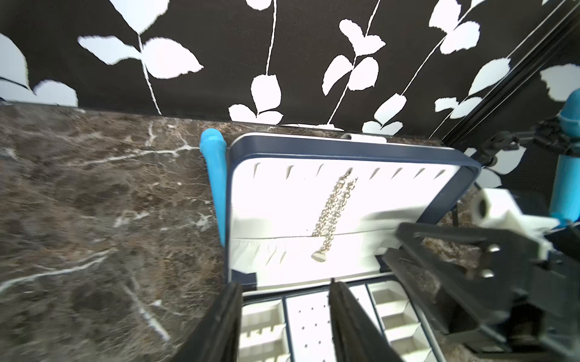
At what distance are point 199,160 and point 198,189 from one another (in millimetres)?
67

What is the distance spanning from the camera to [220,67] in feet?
1.380

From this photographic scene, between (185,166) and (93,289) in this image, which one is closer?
(93,289)

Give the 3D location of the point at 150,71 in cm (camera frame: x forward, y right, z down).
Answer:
(40.8, -27.0, -19.7)

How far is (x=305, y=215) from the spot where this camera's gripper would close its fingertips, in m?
0.111

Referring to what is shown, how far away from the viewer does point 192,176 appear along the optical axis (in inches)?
14.74

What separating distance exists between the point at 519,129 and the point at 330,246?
70.0cm

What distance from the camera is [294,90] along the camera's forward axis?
48.3cm

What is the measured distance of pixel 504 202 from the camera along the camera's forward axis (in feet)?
0.645

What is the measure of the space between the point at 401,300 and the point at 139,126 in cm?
53.1

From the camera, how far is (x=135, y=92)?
0.433 meters

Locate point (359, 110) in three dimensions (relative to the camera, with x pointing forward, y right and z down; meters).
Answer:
(0.553, 0.202, -0.166)

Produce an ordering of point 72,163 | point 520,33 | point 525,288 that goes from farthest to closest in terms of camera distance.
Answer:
point 520,33, point 72,163, point 525,288

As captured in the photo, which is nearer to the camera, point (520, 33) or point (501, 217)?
point (501, 217)

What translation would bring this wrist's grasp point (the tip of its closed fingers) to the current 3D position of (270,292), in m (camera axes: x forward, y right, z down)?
(0.133, -0.016, 0.073)

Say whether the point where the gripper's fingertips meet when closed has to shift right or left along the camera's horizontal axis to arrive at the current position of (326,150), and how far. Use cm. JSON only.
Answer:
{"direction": "right", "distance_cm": 3.1}

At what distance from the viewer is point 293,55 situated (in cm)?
42.3

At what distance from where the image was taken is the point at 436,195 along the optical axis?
224mm

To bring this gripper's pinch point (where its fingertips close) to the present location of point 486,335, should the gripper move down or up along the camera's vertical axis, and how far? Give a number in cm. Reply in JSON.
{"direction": "down", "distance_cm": 5.4}

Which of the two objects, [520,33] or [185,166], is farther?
[520,33]

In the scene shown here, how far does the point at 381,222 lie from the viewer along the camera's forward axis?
0.778 ft

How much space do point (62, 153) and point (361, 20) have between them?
58.4cm

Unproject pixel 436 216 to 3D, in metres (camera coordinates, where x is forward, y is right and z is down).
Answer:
(0.234, 0.176, 0.045)

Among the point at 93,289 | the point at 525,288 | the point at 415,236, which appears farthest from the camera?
the point at 93,289

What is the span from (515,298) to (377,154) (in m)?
0.121

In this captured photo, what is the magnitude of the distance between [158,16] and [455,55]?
0.638 metres

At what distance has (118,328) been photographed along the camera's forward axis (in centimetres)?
23.1
